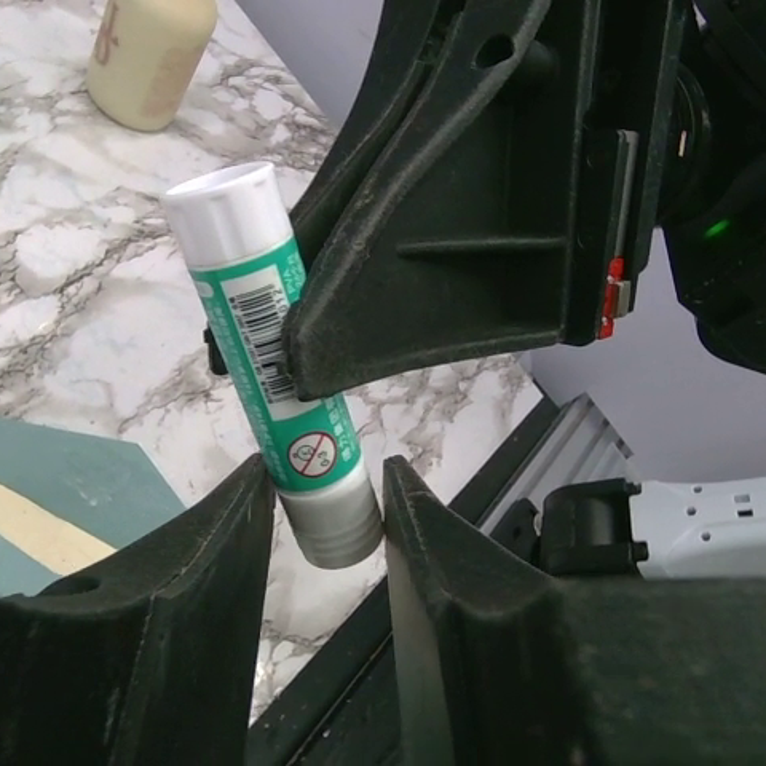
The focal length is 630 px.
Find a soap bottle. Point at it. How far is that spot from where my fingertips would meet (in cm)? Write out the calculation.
Where the fingertips would meet: at (326, 469), depth ≈ 14.9 cm
Soap bottle: at (152, 40), depth ≈ 46.9 cm
Forward = object depth - fingertip depth = 46.9 - 14.9 = 32.0 cm
Right of the fingertips ≈ -14.6 cm
Down from the fingertips ≈ -28.4 cm
Straight-line distance = sqrt(forward^2 + right^2 + down^2) = sqrt(32.0^2 + (-14.6)^2 + (-28.4)^2) = 45.2 cm
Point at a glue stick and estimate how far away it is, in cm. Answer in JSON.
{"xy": [227, 216], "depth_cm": 9.7}
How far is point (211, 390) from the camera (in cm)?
46.3
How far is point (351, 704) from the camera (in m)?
0.414
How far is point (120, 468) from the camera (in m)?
0.376
